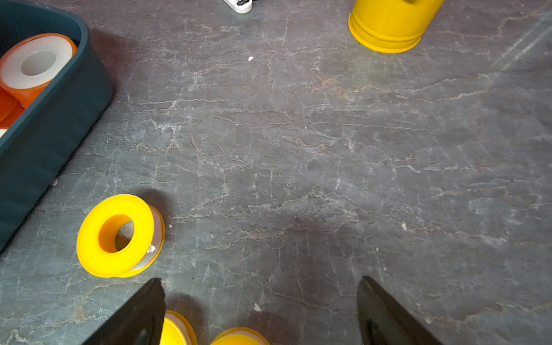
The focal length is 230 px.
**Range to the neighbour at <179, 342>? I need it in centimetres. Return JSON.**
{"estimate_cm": 14.7}

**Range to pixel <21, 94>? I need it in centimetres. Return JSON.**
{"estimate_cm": 17.6}

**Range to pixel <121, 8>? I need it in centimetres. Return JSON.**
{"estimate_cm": 29.8}

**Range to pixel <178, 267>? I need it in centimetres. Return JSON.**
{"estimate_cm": 18.4}

